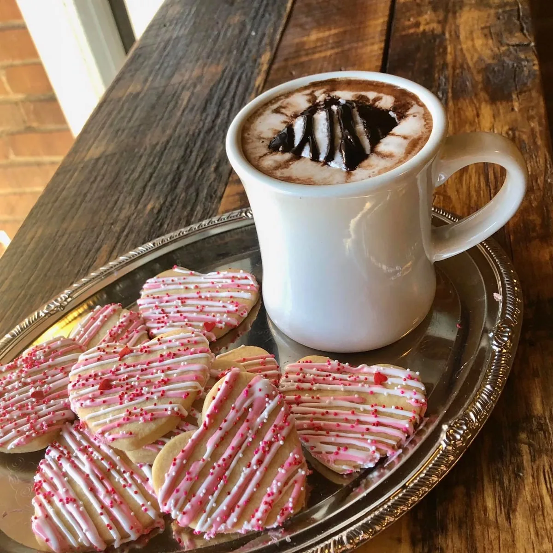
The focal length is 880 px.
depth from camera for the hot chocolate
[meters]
0.336
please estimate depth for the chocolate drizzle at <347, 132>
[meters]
0.333
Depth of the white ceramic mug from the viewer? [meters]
0.328
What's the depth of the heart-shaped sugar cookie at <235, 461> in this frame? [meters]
0.322
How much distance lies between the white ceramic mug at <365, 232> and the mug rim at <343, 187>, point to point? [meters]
0.025
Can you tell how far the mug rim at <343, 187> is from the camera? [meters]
0.312
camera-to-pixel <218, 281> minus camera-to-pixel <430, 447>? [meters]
0.087
